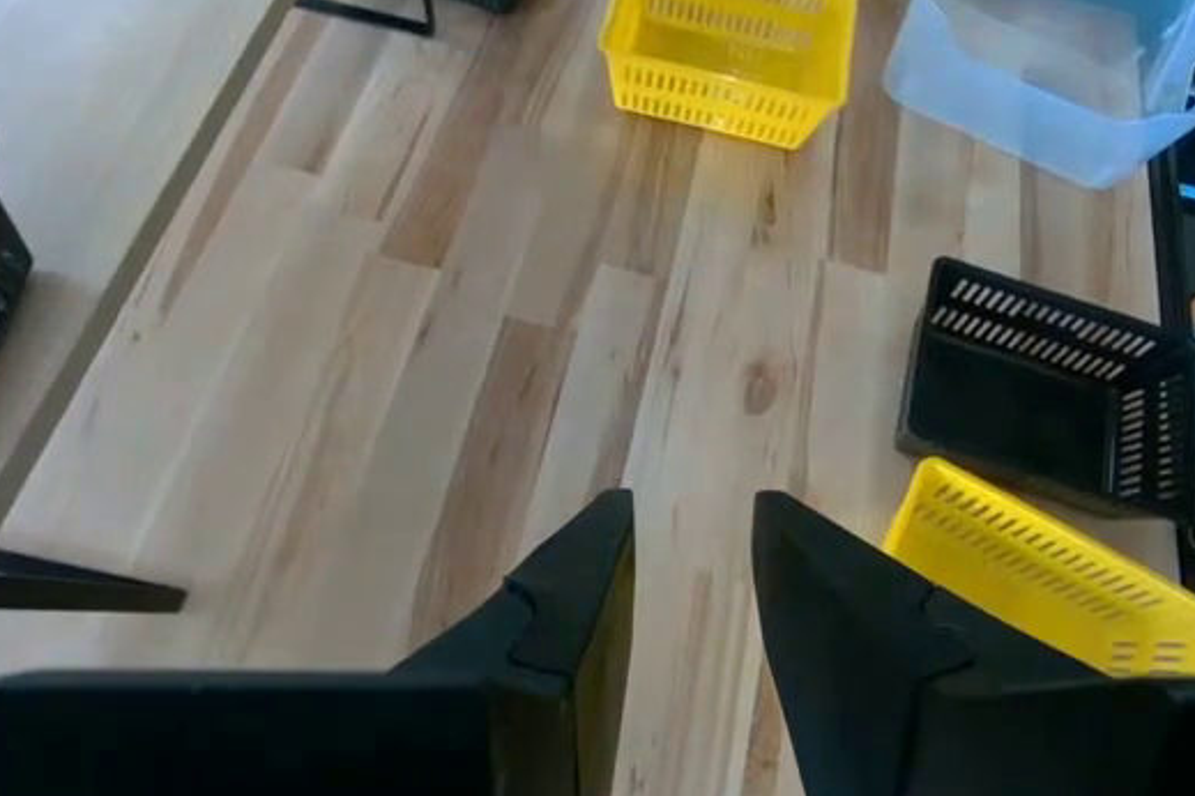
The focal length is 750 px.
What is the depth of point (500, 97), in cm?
49.5
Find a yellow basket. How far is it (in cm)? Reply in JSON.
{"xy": [728, 47], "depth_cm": 53.0}
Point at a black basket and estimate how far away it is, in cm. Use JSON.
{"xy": [1051, 383], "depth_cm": 45.4}
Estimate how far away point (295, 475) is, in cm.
38.8
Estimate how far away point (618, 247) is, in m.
0.460
